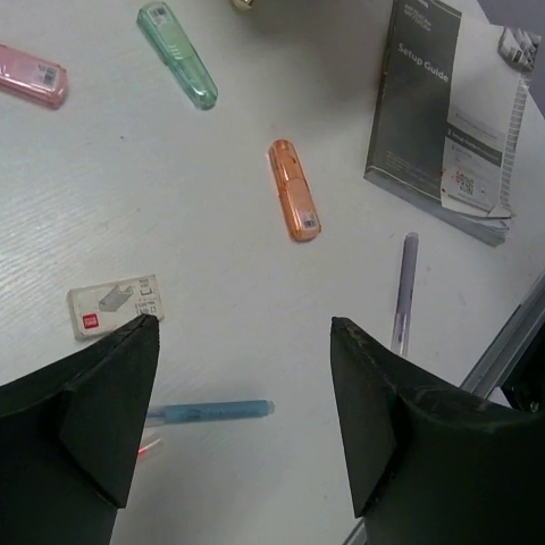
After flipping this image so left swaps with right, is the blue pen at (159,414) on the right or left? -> right
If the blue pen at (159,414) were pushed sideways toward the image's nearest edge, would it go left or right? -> left
